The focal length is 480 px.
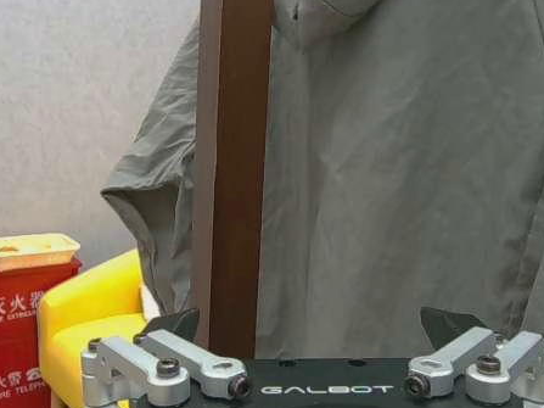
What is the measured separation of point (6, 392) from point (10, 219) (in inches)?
23.47

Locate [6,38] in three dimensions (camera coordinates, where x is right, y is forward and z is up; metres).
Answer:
(-0.915, 1.674, 0.571)

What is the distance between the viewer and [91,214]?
1946 millimetres

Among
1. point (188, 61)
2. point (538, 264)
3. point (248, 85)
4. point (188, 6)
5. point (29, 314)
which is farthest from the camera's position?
point (188, 6)

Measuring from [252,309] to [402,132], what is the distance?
0.151 m

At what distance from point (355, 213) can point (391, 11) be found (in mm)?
112

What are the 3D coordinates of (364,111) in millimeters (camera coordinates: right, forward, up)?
(53, 273, 53)

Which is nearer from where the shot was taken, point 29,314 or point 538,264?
point 538,264

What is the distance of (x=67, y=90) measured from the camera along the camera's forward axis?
71.90 inches

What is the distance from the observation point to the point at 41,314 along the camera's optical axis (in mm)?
1610

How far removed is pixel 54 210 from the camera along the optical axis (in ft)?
6.069

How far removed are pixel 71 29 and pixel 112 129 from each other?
0.396 m

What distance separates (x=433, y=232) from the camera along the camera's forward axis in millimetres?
245

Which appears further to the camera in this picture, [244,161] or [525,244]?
[244,161]

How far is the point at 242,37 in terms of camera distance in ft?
0.973

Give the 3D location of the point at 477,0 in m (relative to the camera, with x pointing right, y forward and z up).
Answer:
(0.100, 0.229, 0.099)

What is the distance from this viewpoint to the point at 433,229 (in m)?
0.245

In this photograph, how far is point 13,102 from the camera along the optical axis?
171.3 centimetres

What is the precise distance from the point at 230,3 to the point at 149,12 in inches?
74.46

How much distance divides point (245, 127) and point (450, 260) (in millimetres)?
146

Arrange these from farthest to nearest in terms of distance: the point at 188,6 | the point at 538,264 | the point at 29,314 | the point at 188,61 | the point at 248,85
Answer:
1. the point at 188,6
2. the point at 29,314
3. the point at 188,61
4. the point at 248,85
5. the point at 538,264

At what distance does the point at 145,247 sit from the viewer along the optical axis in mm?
485

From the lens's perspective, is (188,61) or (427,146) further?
(188,61)
